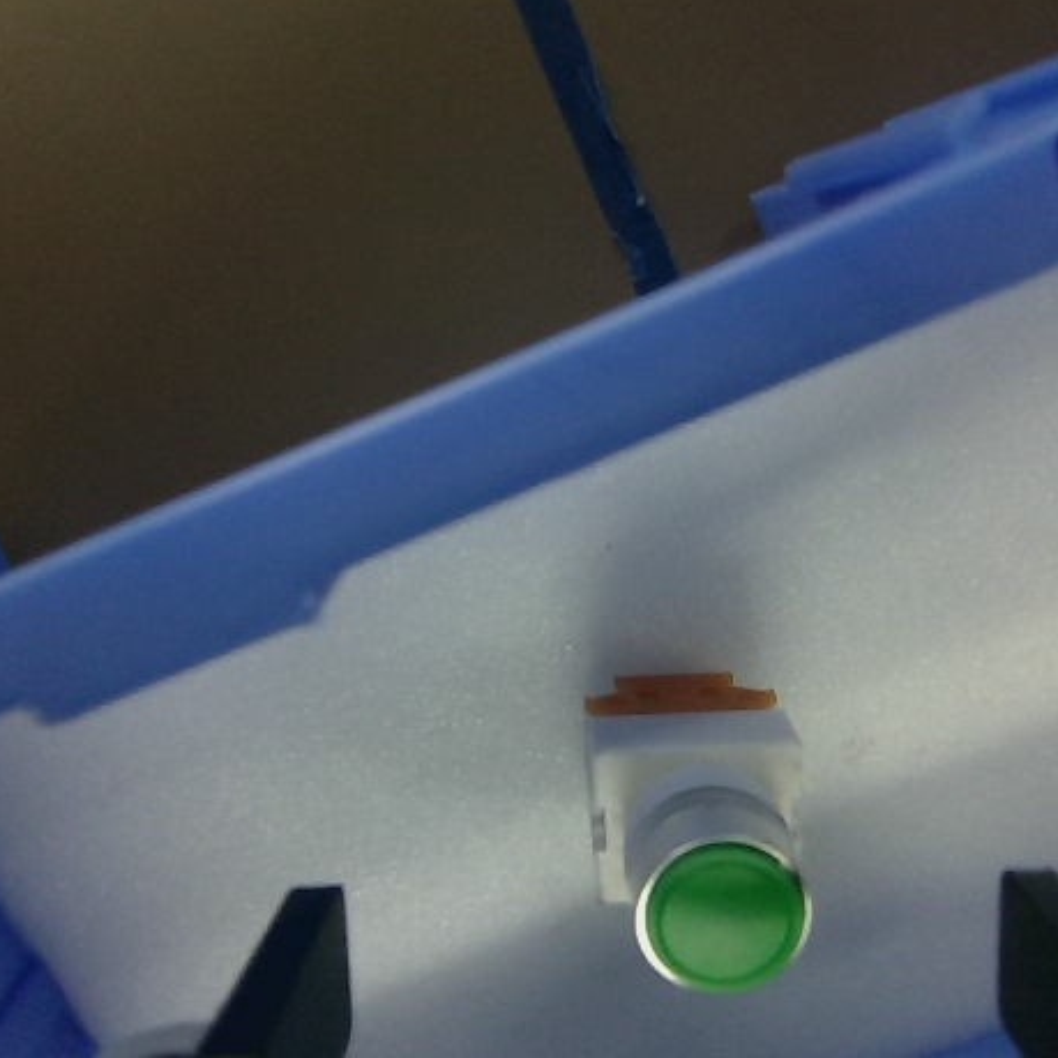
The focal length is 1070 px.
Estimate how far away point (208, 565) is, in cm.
9.7
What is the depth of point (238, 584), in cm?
9.8
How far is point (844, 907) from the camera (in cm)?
23.6
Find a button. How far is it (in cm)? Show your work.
Location: (713, 888)
Endpoints: (642, 923), (806, 912)
Apparent size = √((806 − 642)² + (923 − 912)²) = 164 px
True size ≈ 2.7 cm
Depth = focal length × true size ÷ apparent size = 1070 × 2.7 ÷ 164 = 17.6 cm
